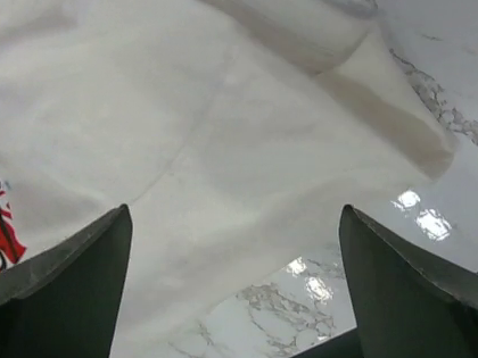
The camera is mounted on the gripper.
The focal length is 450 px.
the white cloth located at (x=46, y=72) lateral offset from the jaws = Left: 12.1 centimetres
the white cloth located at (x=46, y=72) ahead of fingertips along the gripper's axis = 14.4 centimetres
